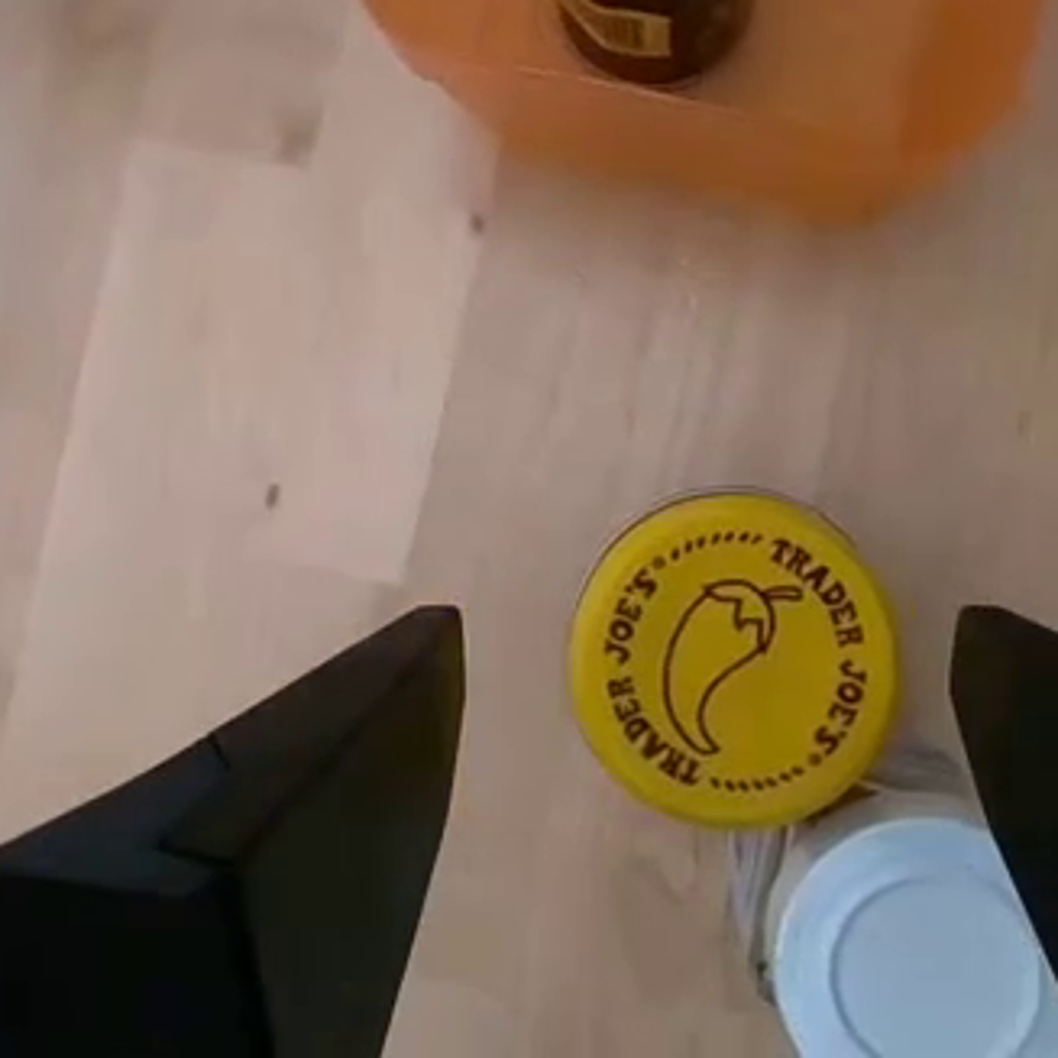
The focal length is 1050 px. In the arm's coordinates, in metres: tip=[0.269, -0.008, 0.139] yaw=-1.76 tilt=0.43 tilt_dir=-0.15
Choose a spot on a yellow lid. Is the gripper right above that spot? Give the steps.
Yellow lid: at (732, 661)
Where the gripper would land: (683, 642)
Offset right in the image ≈ 0.007 m
Offset up in the image ≈ -0.003 m
Image right, in the arm's axes = (cos(yaw), sin(yaw)) = (cos(-1.76), sin(-1.76)) = (-0.188, -0.982)
Image up, in the arm's axes = (-sin(yaw), cos(yaw)) = (0.982, -0.188)
Move = offset right * image right + offset up * image up = 0.007 * (-0.188, -0.982) + (-0.003) * (0.982, -0.188) = (-0.004, -0.006) m
Target = tip + move = (0.269, -0.008) + (-0.004, -0.006) = (0.265, -0.014) m
Distance to move = sqrt((-0.004)^2 + (-0.006)^2) = 0.007 m
Lined up (within 0.02 m)? 0.007 < 0.02, so yes
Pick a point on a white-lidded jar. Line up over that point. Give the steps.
White-lidded jar: at (917, 930)
Where the gripper would land: (683, 642)
Offset right in the image ≈ 0.033 m
Offset up in the image ≈ -0.040 m
Image right, in the arm's axes = (cos(yaw), sin(yaw)) = (cos(-1.76), sin(-1.76)) = (-0.188, -0.982)
Image up, in the arm's axes = (-sin(yaw), cos(yaw)) = (0.982, -0.188)
Move = offset right * image right + offset up * image up = 0.033 * (-0.188, -0.982) + (-0.040) * (0.982, -0.188) = (-0.045, -0.025) m
Target = tip + move = (0.269, -0.008) + (-0.045, -0.025) = (0.224, -0.033) m
Distance to move = sqrt((-0.045)^2 + (-0.025)^2) = 0.051 m
Lined up to begin with (within 0.02 m)? 0.051 >= 0.02, so no
